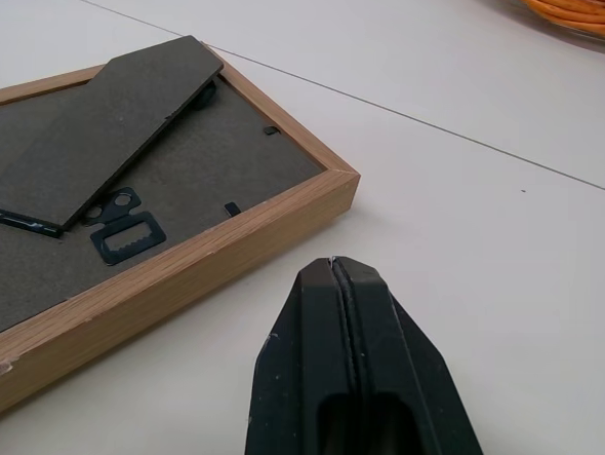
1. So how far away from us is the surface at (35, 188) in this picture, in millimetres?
Around 137 millimetres
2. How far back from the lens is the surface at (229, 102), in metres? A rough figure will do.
Around 0.19 metres
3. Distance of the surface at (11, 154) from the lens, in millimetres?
Around 148 millimetres
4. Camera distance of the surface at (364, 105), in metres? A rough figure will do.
Around 0.25 metres
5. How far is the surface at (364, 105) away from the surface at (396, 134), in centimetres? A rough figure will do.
Around 3 centimetres
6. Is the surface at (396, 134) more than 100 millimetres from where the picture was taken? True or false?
True
